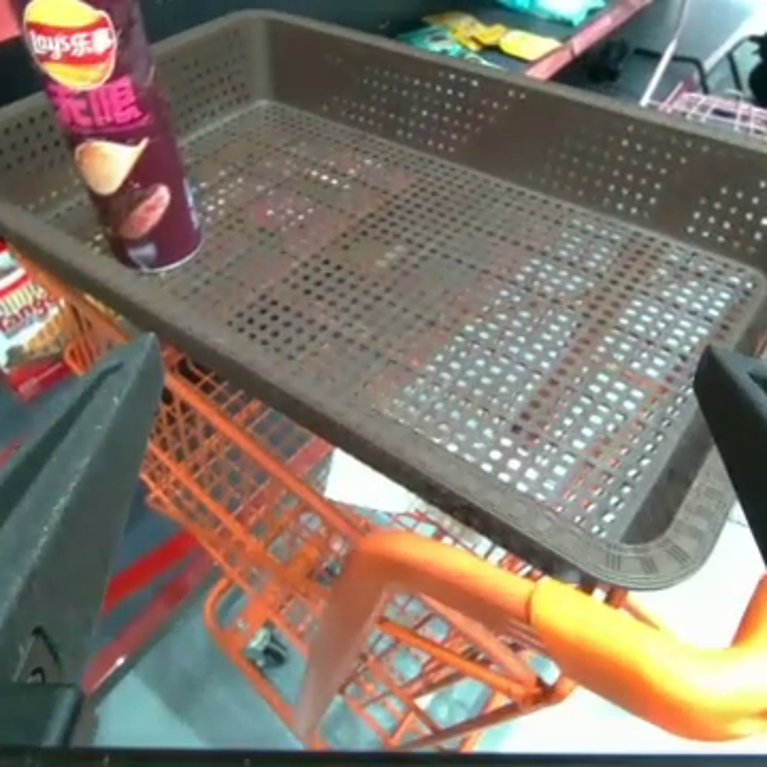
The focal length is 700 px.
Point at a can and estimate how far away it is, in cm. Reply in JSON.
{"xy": [82, 33], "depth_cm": 37.8}
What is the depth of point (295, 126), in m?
0.646
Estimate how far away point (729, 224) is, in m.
0.496
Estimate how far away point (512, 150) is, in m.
0.573
